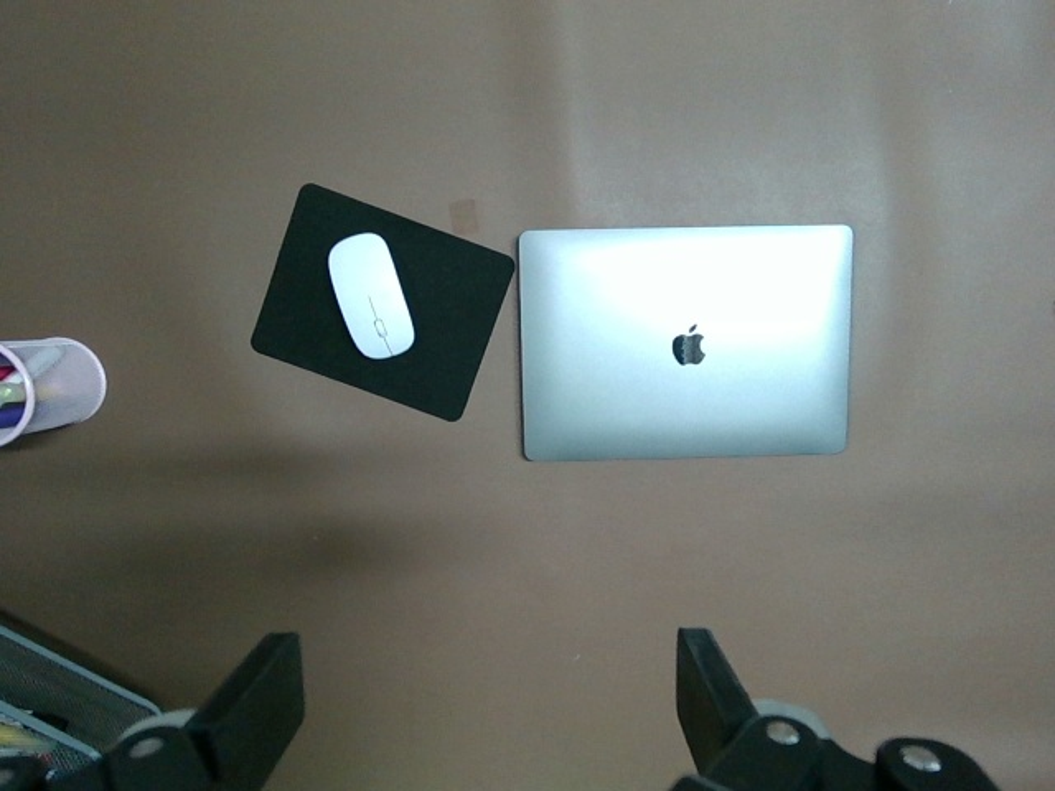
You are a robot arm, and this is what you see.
Q: From one position equally far from both, which of the white mouse or the silver laptop would still fit entirely in the frame at a tighter zoom?
[1] the silver laptop
[2] the white mouse
A: 2
Q: A case fits the white mouse snugly. Would there be room to spare if the silver laptop were put in it instead?
[1] no
[2] yes
A: 1
Q: Suppose the camera faces due south. Is the silver laptop on the west or east side of the white mouse?
[1] east
[2] west
A: 2
Q: Which side of the white mouse, left or right from the camera's view, can a gripper come in from sideways with no risk of bumping the silver laptop?
[1] left
[2] right
A: 1
